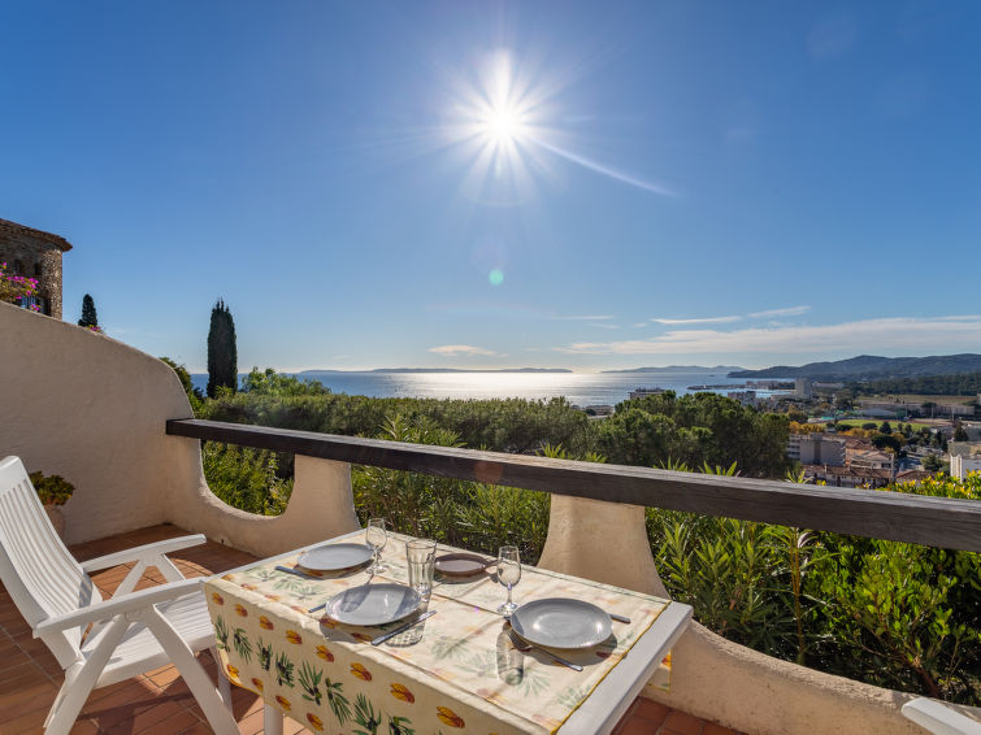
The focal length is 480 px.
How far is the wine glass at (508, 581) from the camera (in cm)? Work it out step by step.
Edges: (508, 544), (508, 616)
Real size ≈ 19.2 cm
Size in pixels = 616 − 544 = 72 px
Distance from the camera = focal length × real size ÷ size in pixels = 480 × 19.2 ÷ 72 = 128.0 cm
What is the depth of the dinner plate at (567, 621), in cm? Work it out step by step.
Edges: (509, 622), (613, 622)
Real size ≈ 25.5 cm
Size in pixels = 613 − 509 = 104 px
Distance from the camera = focal length × real size ÷ size in pixels = 480 × 25.5 ÷ 104 = 117.7 cm
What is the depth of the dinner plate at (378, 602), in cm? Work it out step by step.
Edges: (325, 607), (420, 602)
Real size ≈ 25.4 cm
Size in pixels = √((420 − 325)² + (607 − 602)²) = 95 px
Distance from the camera = focal length × real size ÷ size in pixels = 480 × 25.4 ÷ 95 = 128.3 cm
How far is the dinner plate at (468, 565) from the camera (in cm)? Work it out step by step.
Edges: (434, 564), (492, 564)
Real size ≈ 19.1 cm
Size in pixels = 492 − 434 = 58 px
Distance from the camera = focal length × real size ÷ size in pixels = 480 × 19.1 ÷ 58 = 158.1 cm
